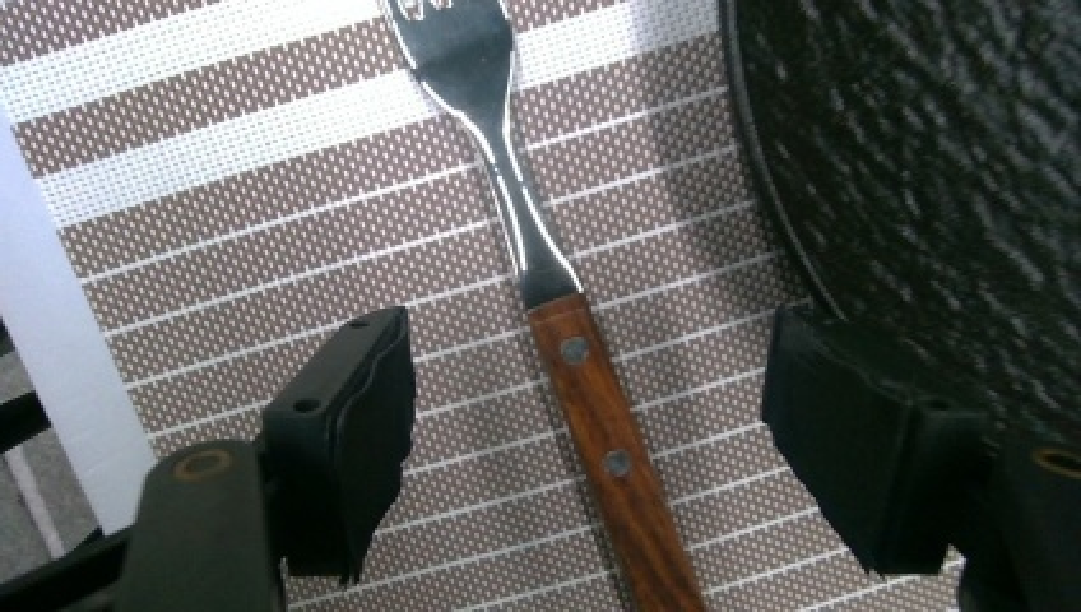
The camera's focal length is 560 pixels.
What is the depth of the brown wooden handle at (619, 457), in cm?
12.2
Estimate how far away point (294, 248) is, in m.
0.124
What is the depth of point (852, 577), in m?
0.144
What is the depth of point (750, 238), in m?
0.128
